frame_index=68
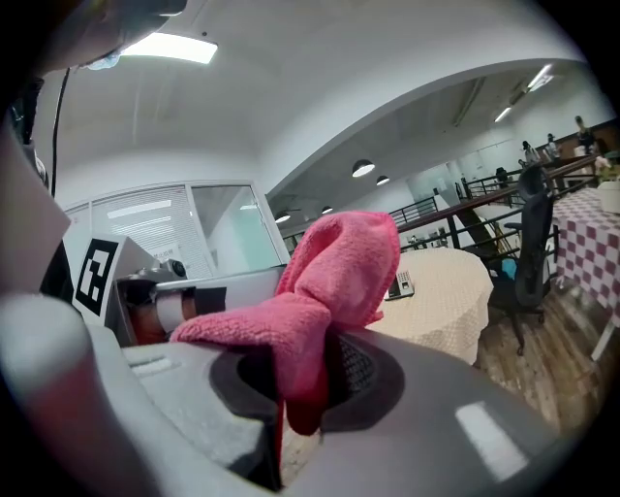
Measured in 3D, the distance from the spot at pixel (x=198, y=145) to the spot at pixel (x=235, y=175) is 0.77 meters.
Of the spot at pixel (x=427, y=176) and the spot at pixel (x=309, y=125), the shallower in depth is the spot at pixel (x=309, y=125).
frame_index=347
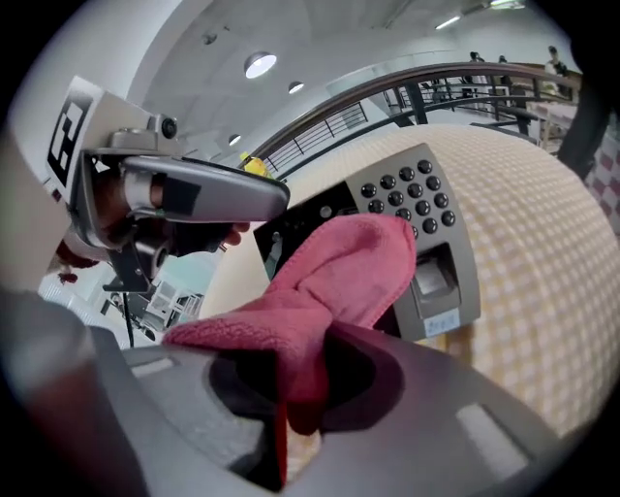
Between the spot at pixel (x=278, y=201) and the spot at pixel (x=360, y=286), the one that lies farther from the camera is the spot at pixel (x=278, y=201).
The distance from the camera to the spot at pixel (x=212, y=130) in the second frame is 3.58 meters.
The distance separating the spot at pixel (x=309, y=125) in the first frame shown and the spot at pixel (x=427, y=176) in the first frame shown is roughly 7.12 meters.
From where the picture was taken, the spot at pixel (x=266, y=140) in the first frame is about 2.14 meters away.
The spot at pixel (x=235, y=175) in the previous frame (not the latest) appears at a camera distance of 2.00 meters.
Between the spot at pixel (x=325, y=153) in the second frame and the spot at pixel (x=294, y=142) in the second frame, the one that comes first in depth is the spot at pixel (x=325, y=153) in the second frame.
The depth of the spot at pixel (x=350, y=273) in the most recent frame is 0.07 meters.
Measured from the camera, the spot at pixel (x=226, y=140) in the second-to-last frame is 1.98 meters away.
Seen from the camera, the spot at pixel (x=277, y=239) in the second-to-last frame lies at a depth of 2.29 meters.
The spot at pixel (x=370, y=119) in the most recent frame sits 4.31 meters from the camera.
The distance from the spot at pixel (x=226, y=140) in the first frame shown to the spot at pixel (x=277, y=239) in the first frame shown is 1.98 meters.
